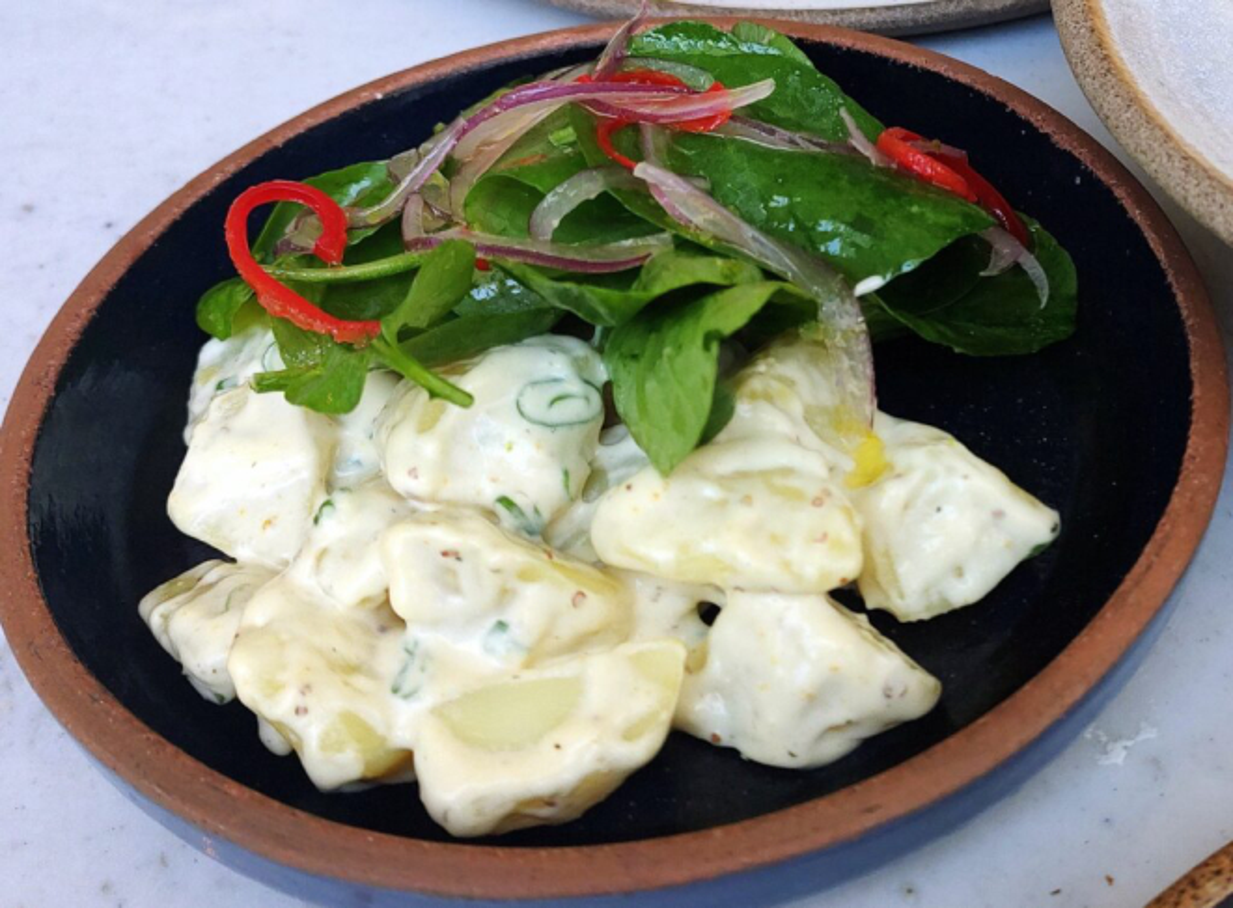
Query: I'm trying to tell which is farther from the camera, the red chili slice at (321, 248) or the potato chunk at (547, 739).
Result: The red chili slice
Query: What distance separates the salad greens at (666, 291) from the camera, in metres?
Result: 0.284 m
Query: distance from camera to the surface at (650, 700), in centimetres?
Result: 26.9 cm
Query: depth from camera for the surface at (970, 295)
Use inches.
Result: 12.3 in
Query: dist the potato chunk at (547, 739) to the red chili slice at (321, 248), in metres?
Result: 0.088 m
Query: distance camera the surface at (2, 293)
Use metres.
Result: 0.409 m
